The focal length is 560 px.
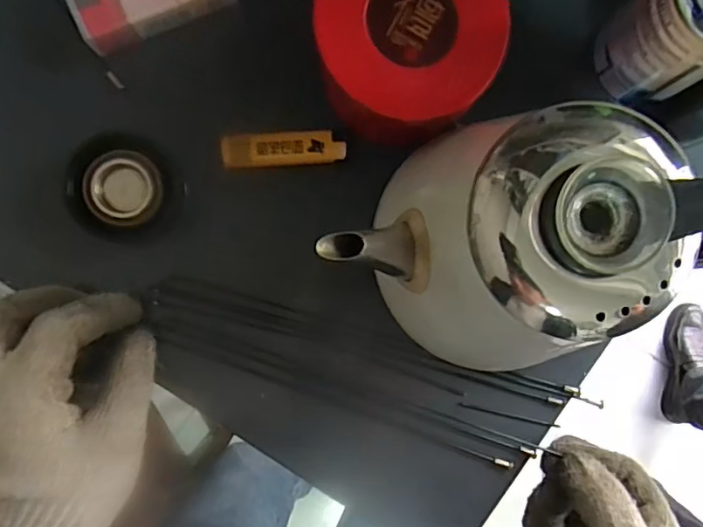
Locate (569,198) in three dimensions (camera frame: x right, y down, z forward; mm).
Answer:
(79, -23, 202)

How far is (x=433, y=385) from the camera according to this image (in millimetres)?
362

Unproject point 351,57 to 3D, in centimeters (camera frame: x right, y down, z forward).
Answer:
(0.1, -10.5, 29.9)

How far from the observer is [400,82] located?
11.90 inches

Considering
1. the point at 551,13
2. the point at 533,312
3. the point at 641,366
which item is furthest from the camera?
the point at 641,366

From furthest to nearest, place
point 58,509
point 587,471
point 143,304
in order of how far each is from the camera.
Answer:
point 143,304
point 587,471
point 58,509

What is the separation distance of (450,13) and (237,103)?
20.3 centimetres

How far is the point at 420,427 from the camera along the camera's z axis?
0.36 metres

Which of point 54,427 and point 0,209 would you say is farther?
point 0,209

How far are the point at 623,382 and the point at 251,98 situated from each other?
1258 millimetres

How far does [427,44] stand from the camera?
30.4 cm

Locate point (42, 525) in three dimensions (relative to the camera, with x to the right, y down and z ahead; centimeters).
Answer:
(-16.0, 13.8, 28.9)

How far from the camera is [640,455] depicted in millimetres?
1343

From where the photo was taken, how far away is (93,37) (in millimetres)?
338

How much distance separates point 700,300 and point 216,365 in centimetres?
150.5

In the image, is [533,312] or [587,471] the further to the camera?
[587,471]

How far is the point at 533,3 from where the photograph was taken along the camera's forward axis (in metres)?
0.42

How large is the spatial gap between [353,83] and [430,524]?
278mm

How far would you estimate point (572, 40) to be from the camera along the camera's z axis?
402 millimetres

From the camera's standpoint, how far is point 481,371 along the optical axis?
35.4 cm

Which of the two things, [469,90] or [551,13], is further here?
[551,13]

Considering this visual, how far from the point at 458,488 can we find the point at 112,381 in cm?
22.5

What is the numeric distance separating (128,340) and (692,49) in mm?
348
